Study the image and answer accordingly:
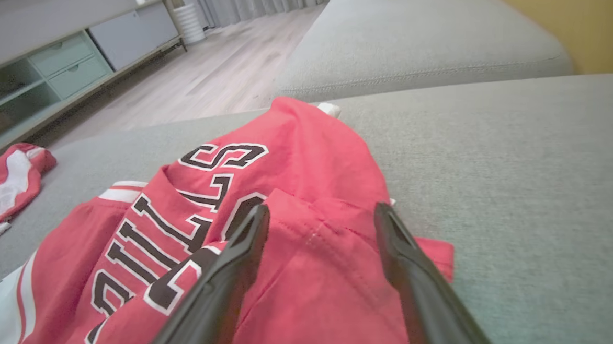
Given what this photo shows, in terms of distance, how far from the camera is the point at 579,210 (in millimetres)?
144

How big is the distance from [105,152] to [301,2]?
342.0cm

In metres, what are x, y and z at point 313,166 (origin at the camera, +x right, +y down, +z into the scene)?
(0.004, -0.003, 0.161)

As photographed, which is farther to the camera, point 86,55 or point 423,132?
point 86,55

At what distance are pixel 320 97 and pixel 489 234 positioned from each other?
413 millimetres

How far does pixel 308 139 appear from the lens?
0.18 meters

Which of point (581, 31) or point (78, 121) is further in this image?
point (78, 121)

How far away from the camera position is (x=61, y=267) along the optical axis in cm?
18.1

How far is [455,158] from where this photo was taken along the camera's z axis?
20.0 centimetres

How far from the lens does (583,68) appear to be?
1.351ft

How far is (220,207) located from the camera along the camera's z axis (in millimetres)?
166

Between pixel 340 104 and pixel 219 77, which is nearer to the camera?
pixel 340 104

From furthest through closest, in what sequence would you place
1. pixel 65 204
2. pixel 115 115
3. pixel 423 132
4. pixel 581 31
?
pixel 115 115 → pixel 581 31 → pixel 65 204 → pixel 423 132

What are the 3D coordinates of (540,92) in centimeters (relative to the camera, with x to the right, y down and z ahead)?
(24.8, -8.6, 26.3)

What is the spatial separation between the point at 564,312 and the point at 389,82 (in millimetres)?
430

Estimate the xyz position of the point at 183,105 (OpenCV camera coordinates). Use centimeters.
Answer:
(-72.8, -39.3, 159.1)

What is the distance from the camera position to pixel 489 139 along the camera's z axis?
21.2cm

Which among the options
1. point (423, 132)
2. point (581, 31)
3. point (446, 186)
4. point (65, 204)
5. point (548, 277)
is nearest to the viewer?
point (548, 277)

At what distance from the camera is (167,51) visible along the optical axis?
2.97 meters

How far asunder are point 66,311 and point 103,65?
2.40 m

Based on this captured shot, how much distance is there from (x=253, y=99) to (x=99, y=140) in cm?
101.5

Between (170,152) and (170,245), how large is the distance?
0.19m

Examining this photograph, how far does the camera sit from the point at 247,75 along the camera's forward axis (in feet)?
5.73
